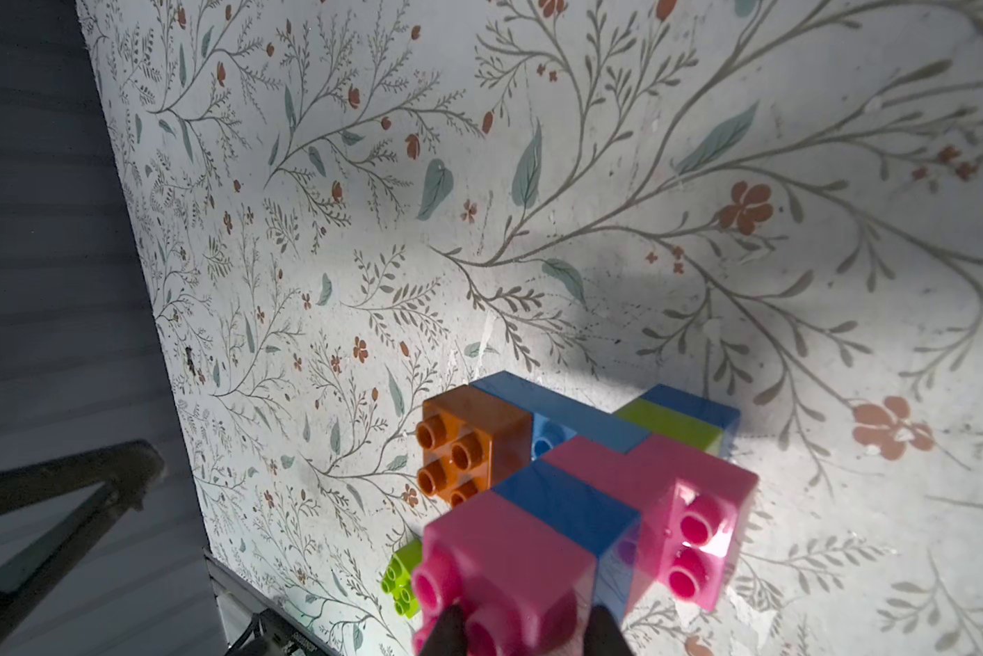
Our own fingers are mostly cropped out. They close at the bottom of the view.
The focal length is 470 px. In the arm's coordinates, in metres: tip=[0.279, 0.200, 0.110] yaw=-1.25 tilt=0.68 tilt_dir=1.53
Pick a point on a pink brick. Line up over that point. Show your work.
Pink brick: at (499, 570)
Going straight down, the gripper lands at: (535, 630)
Offset right in the image ≈ -0.004 m
Offset up in the image ≈ 0.015 m
Image right, in the arm's axes = (cos(yaw), sin(yaw)) = (cos(-1.25), sin(-1.25)) = (0.315, -0.949)
Image up, in the arm's axes = (-sin(yaw), cos(yaw)) = (0.949, 0.315)
Move = offset right × image right + offset up × image up = -0.004 × (0.315, -0.949) + 0.015 × (0.949, 0.315) = (0.013, 0.009) m
Target = tip + move = (0.279, 0.200) + (0.013, 0.009) = (0.292, 0.209) m
Length of the move = √(0.013² + 0.009²) = 0.016 m
Lined up to begin with (within 0.02 m)? 0.016 < 0.02, so yes
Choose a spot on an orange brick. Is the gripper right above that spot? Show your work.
Orange brick: at (469, 446)
Going straight down, the gripper lands at: (535, 630)
Offset right in the image ≈ -0.046 m
Offset up in the image ≈ 0.016 m
Image right, in the arm's axes = (cos(yaw), sin(yaw)) = (cos(-1.25), sin(-1.25)) = (0.315, -0.949)
Image up, in the arm's axes = (-sin(yaw), cos(yaw)) = (0.949, 0.315)
Move = offset right × image right + offset up × image up = -0.046 × (0.315, -0.949) + 0.016 × (0.949, 0.315) = (0.001, 0.049) m
Target = tip + move = (0.279, 0.200) + (0.001, 0.049) = (0.280, 0.249) m
Length of the move = √(0.001² + 0.049²) = 0.049 m
Lined up (within 0.02 m)? 0.049 ≥ 0.02, so no
